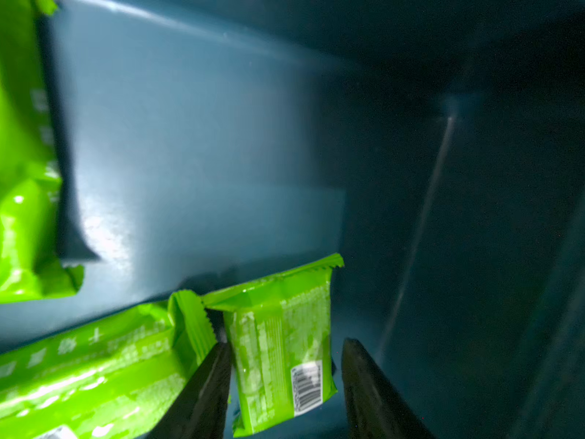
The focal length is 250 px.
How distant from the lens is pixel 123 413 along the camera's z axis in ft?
0.27

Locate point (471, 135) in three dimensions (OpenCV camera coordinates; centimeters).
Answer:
(7.5, -3.3, 10.5)

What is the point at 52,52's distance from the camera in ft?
0.20

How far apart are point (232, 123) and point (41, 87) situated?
50mm

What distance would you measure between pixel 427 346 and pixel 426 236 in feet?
0.16

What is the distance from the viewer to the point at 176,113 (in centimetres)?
7.6

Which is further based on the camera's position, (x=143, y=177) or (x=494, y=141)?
(x=494, y=141)

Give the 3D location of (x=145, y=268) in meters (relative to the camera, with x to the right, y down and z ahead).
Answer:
(-0.052, 0.016, 0.085)

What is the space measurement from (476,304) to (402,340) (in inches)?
1.77

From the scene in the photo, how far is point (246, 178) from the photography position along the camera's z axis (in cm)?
9.0

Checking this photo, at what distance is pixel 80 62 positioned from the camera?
2.52 inches

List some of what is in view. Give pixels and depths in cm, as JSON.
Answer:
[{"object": "drawer", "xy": [201, 152], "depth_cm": 8.2}, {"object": "green packet", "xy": [274, 364], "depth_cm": 9.8}]

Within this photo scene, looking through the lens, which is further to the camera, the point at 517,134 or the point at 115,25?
the point at 517,134

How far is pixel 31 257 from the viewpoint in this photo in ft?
0.21

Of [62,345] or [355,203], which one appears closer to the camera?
[62,345]

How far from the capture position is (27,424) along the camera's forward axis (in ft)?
0.23

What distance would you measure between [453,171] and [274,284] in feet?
0.30

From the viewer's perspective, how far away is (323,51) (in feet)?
0.28
